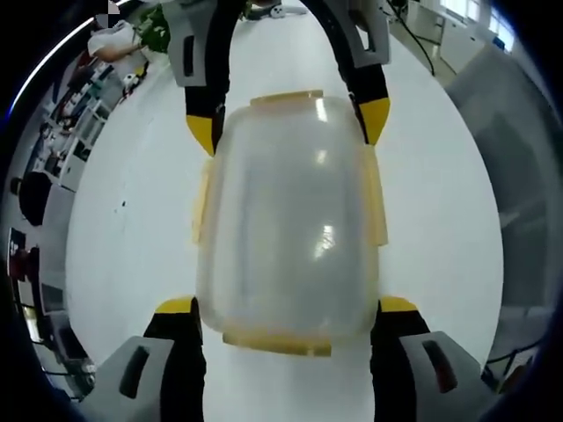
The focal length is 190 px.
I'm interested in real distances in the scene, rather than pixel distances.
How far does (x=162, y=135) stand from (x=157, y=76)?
0.477 metres

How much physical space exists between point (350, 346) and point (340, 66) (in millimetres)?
216

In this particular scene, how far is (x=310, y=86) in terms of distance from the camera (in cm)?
23.0

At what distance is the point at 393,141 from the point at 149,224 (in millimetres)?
336

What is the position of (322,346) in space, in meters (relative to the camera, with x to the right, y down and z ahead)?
(0.020, 0.073, 0.080)

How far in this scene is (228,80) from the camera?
0.104 metres

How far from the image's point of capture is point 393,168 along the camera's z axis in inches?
6.76

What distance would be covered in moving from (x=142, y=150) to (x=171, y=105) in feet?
0.387

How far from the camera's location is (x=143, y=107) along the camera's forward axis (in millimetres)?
357

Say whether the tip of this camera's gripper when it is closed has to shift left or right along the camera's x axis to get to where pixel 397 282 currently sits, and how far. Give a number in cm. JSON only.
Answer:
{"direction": "right", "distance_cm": 10.4}

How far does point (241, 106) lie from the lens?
9.55 inches

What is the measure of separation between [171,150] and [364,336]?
0.350 m

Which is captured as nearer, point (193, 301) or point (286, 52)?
point (193, 301)

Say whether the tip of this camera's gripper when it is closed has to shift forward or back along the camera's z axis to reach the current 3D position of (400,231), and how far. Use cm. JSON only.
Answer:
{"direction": "forward", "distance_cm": 2.8}

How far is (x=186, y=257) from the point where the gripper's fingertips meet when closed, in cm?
12.9

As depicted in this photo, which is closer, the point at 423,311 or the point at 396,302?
the point at 396,302

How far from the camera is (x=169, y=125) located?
0.276 metres

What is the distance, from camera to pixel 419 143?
173 millimetres

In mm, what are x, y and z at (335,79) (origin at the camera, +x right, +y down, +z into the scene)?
(76, -204, 228)

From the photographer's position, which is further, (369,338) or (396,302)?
(369,338)

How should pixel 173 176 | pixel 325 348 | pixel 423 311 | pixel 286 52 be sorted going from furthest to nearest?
1. pixel 286 52
2. pixel 173 176
3. pixel 423 311
4. pixel 325 348

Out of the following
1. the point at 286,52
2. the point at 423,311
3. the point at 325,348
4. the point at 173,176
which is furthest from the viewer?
the point at 286,52

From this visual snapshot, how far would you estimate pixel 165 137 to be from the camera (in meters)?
0.265

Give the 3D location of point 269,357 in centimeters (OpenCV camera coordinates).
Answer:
(-1.6, 14.1, 14.0)

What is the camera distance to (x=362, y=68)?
0.075 metres

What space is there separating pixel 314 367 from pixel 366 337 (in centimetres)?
5.7

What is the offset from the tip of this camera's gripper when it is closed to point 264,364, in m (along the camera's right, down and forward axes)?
(-0.019, 0.101, 0.014)
